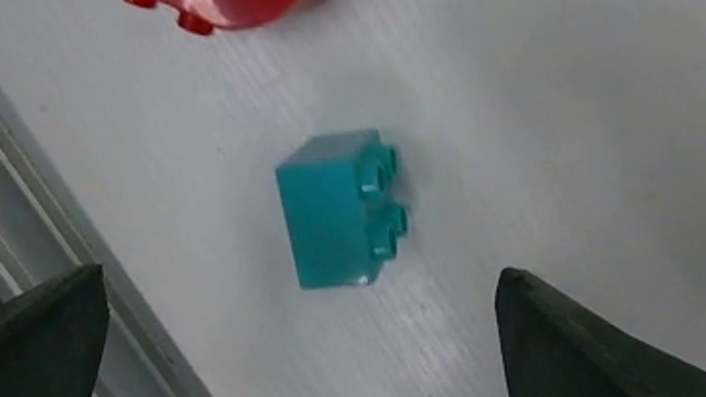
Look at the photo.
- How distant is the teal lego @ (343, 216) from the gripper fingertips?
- 0.035 m
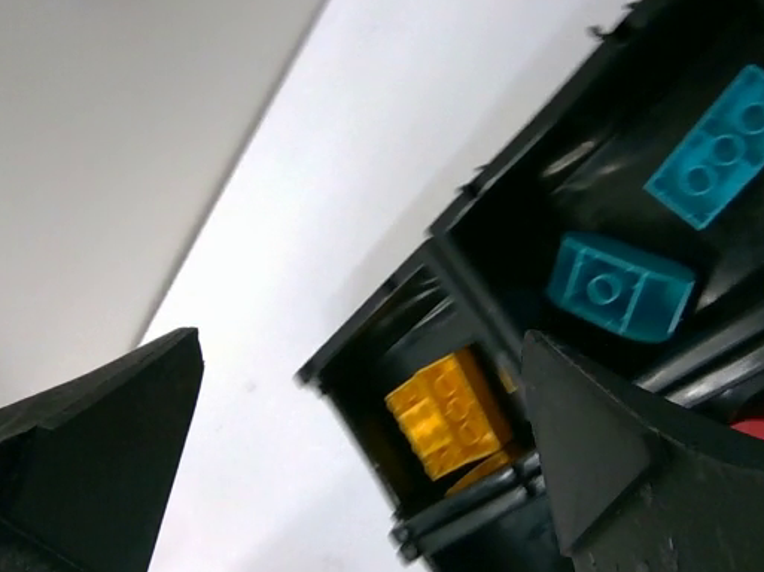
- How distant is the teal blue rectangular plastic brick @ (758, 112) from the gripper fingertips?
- 0.202 m
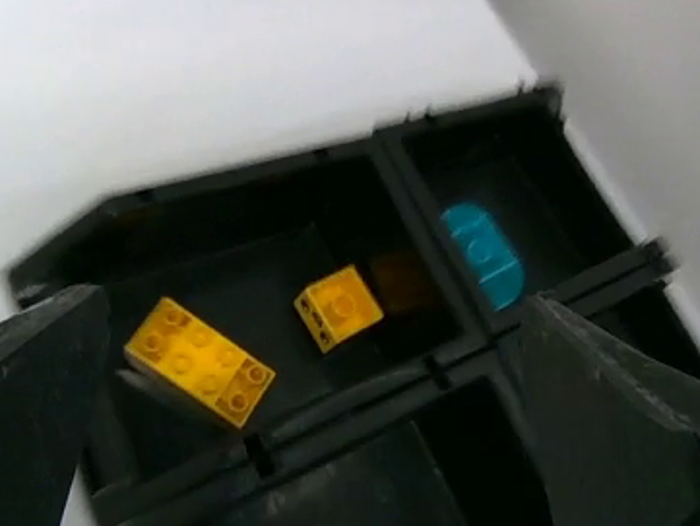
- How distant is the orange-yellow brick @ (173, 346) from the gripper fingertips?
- 0.221 m
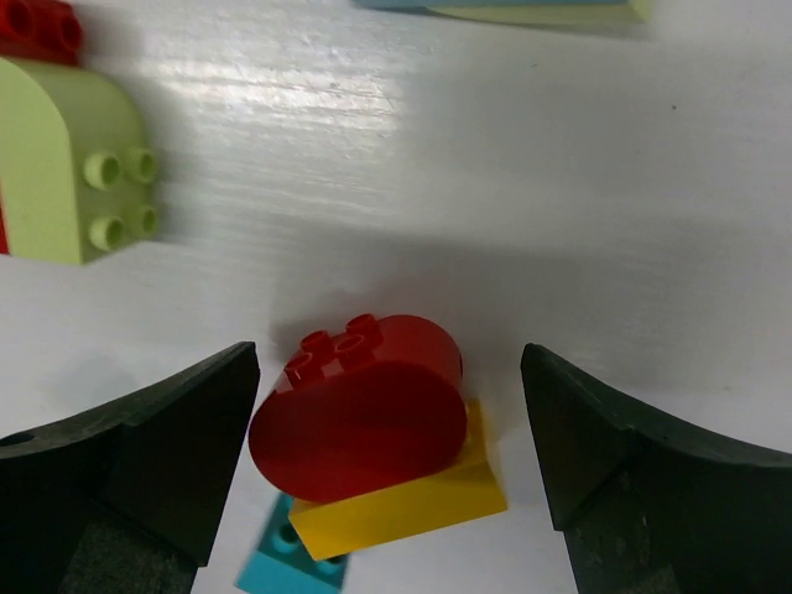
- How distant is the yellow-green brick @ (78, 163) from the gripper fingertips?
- 0.095 m
